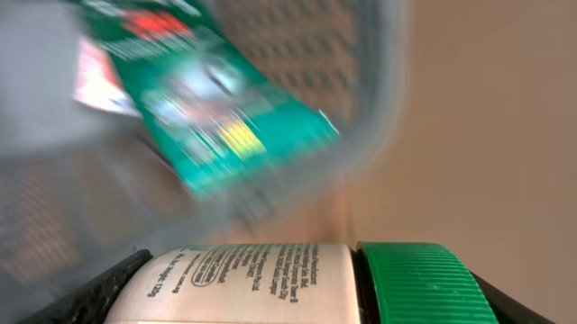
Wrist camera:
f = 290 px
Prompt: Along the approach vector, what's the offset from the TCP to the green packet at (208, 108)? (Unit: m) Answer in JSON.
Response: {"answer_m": 0.174}

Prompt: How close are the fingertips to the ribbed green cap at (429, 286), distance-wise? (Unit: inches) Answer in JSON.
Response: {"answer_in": 1.8}

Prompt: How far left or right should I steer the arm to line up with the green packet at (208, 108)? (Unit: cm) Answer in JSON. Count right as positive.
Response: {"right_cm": -6.9}

